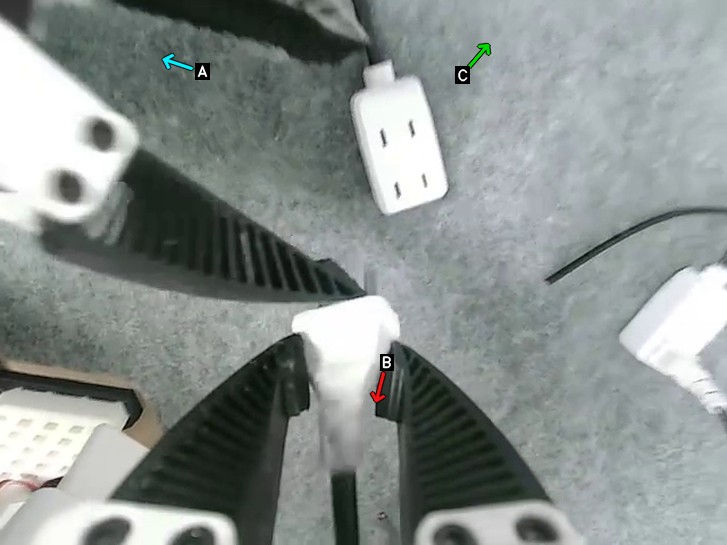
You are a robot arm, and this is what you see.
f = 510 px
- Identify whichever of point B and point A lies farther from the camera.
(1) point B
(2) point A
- 2
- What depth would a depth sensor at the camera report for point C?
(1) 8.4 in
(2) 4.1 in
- 1
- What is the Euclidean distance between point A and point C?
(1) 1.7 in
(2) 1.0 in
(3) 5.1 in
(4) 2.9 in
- 3
